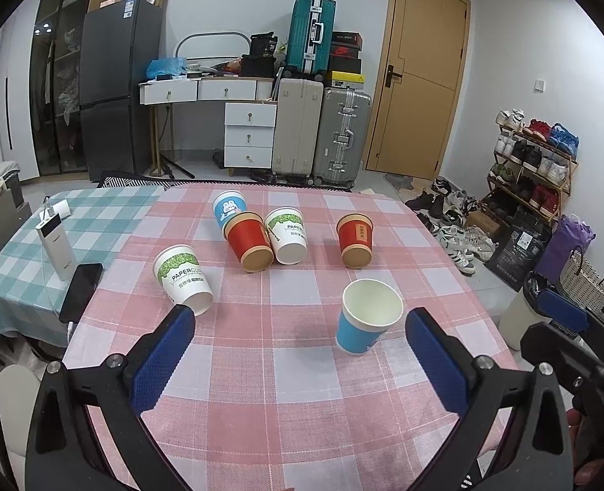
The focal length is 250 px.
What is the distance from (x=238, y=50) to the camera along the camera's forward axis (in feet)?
5.051

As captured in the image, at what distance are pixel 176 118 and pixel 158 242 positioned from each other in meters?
1.952

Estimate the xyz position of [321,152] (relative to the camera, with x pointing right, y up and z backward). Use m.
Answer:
(0.143, 0.677, -1.749)

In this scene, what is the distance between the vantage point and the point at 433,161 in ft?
8.020

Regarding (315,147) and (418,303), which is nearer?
(418,303)

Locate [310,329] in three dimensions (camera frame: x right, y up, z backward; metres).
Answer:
(0.012, -0.116, -0.336)

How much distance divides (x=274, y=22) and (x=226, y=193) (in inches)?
77.87

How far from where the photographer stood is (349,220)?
0.465m

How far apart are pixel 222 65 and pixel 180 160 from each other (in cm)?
94.3

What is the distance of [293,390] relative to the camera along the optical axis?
261 millimetres

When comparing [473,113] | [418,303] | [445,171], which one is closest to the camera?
[418,303]

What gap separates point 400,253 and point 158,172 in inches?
77.06

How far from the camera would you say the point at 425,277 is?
17.82 inches

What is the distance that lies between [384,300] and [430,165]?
2722 mm

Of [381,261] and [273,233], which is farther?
[381,261]

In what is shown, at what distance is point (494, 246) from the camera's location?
130.2 cm

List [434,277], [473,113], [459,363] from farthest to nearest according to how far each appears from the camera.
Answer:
1. [473,113]
2. [434,277]
3. [459,363]

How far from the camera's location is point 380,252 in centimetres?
50.5

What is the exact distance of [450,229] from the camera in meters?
1.350

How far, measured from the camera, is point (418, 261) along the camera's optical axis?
1.616 feet

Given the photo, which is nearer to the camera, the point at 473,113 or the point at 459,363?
the point at 459,363

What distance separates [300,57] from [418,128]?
147.4 centimetres

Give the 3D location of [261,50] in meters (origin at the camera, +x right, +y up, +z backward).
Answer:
(-0.268, 1.290, -1.293)
